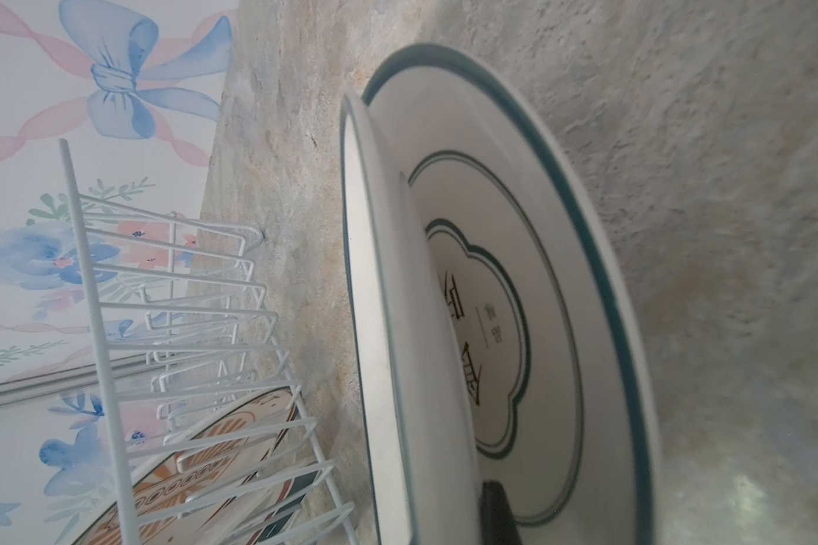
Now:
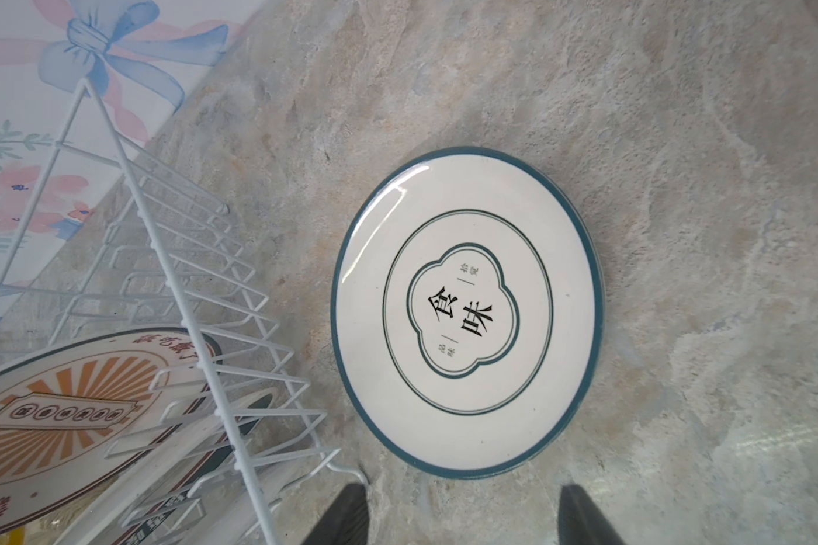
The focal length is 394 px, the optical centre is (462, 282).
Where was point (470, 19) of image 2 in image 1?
out of view
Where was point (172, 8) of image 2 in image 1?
[167, 18]
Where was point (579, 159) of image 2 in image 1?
[644, 21]
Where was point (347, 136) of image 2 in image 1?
[325, 108]
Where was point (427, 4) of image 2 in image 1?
out of view
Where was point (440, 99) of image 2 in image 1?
[406, 6]
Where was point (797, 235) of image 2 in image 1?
out of view
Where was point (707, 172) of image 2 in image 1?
out of view
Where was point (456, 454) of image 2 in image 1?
out of view
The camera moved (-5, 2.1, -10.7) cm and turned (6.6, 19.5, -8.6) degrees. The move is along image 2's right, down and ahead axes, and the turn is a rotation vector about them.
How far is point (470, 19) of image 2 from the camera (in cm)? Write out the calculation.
Match in image 1: out of view, so can't triangulate
Estimated depth ≈ 26.3 cm
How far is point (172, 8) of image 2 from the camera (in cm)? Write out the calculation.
Match in image 1: (167, 18)
Lens distortion: small, but non-square pixels can throw off triangulation
Estimated depth ≈ 36.8 cm
